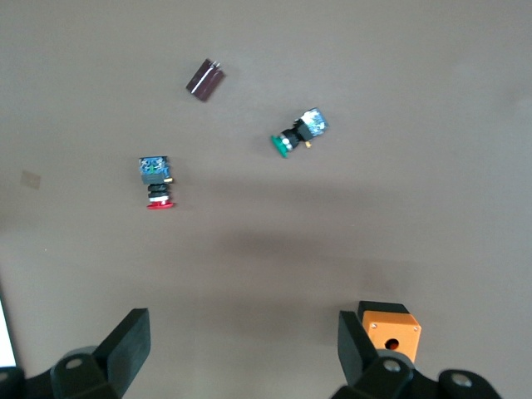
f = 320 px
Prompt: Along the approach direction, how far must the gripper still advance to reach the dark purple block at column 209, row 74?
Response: 30.4 cm

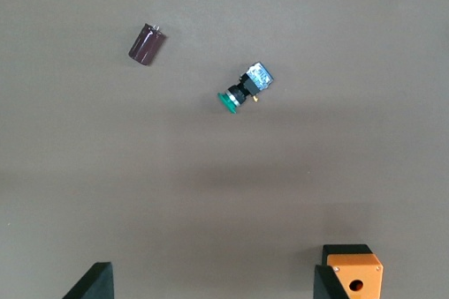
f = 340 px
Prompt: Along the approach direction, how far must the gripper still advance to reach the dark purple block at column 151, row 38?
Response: 33.1 cm

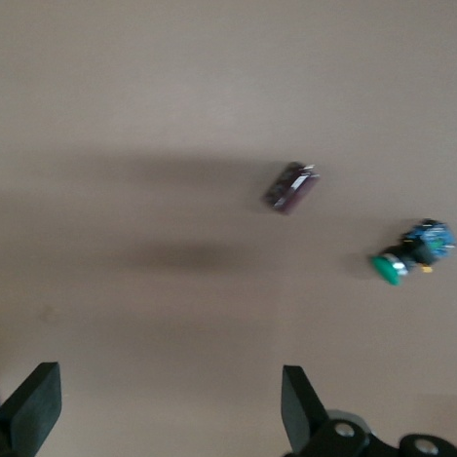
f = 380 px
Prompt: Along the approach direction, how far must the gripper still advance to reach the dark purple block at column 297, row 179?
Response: 23.0 cm

